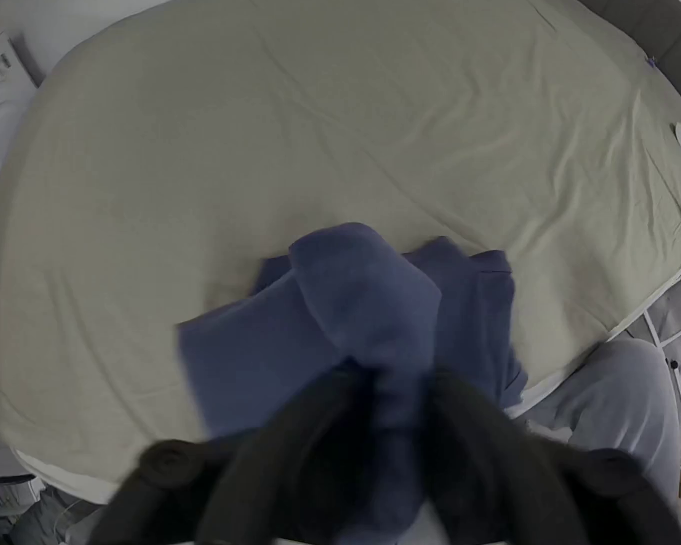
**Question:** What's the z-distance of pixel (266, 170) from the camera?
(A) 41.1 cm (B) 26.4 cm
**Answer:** B

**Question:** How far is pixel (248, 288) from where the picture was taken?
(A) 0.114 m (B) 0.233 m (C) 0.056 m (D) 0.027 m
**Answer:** B

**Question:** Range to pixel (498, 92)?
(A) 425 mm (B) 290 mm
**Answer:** B

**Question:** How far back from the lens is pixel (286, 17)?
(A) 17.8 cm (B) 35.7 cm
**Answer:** B

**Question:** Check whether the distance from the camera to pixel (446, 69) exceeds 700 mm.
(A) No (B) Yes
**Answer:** A

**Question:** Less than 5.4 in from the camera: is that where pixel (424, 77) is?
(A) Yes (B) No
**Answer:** B

